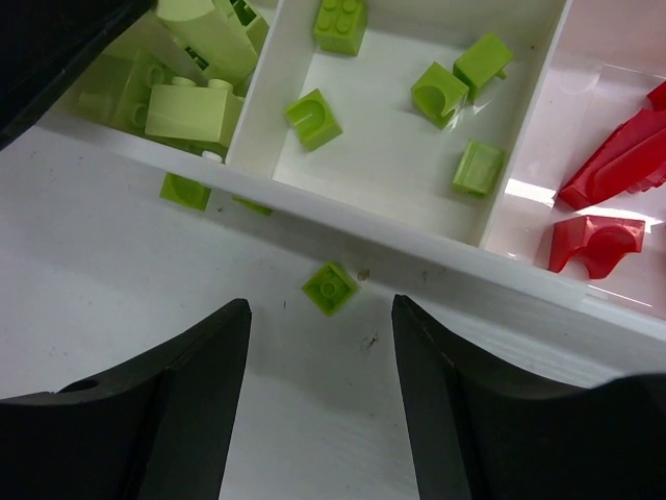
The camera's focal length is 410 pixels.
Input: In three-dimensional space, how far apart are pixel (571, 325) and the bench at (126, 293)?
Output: Looks like 7.5 in.
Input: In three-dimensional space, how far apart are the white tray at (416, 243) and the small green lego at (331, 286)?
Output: Looks like 2.5 in.
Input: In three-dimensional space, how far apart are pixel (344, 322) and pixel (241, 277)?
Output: Looks like 2.0 in.
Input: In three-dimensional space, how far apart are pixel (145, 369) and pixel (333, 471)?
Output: Looks like 4.5 in.
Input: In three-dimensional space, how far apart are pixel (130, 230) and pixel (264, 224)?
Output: Looks like 2.7 in.
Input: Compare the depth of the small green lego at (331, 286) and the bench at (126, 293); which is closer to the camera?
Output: The small green lego sits closer.
